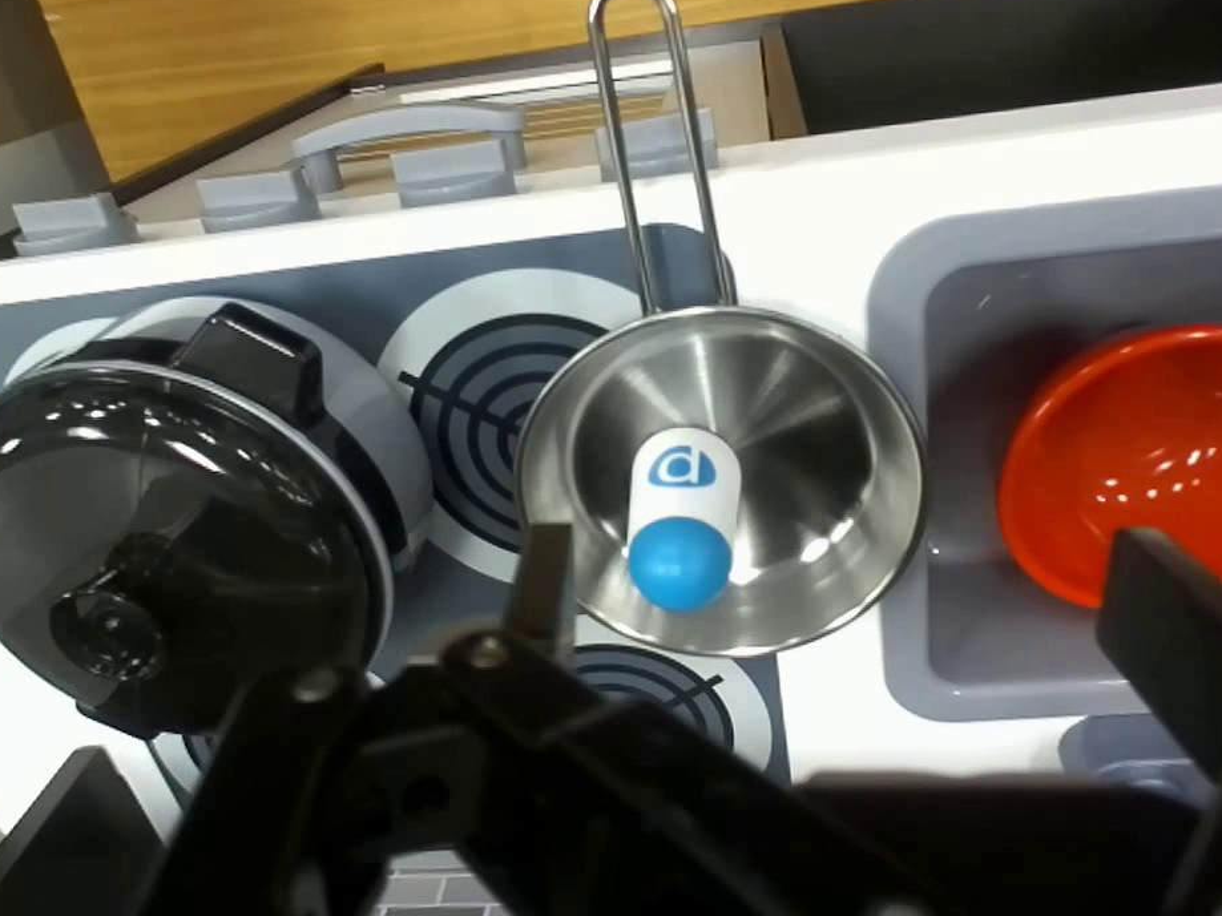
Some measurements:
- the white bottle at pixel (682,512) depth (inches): 10.4
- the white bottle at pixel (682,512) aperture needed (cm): 3.0
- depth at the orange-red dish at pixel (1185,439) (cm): 34.9
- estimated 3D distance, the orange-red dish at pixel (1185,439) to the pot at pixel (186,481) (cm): 32.3
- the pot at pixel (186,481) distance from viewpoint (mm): 246
